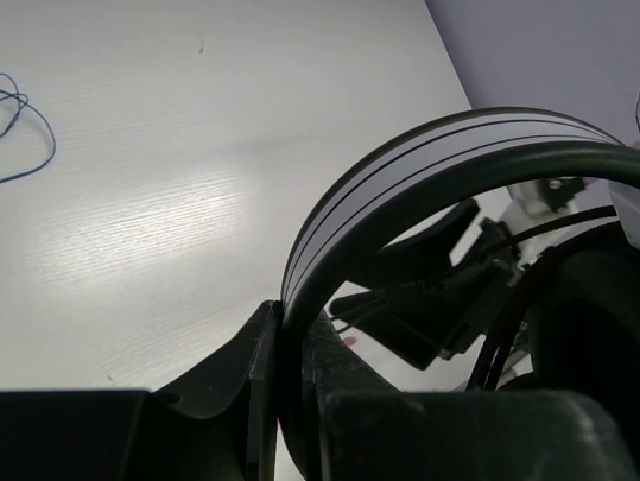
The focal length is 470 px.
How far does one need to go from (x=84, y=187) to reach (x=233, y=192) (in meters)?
0.15

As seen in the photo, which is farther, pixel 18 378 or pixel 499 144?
pixel 18 378

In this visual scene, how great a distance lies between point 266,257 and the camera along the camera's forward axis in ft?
1.71

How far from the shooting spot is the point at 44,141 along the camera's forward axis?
43.4 cm

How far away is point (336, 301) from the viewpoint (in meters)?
0.34

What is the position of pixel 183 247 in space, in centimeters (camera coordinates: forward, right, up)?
(47.5, -14.1, -0.8)

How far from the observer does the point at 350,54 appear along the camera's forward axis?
0.69m

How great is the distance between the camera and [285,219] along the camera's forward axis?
21.61 inches

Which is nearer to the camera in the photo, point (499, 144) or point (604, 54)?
point (499, 144)

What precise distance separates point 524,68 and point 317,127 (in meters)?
0.36

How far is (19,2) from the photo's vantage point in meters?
0.46

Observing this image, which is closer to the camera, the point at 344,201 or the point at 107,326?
the point at 344,201

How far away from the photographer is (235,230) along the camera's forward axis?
1.677 ft

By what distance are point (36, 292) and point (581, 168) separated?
0.43 metres

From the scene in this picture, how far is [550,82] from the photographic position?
2.337ft

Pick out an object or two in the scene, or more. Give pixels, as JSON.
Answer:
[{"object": "white band", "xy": [403, 166]}]

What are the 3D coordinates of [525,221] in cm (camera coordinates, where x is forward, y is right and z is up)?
(31.6, 13.9, 1.3)

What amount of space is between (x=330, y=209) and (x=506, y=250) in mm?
213
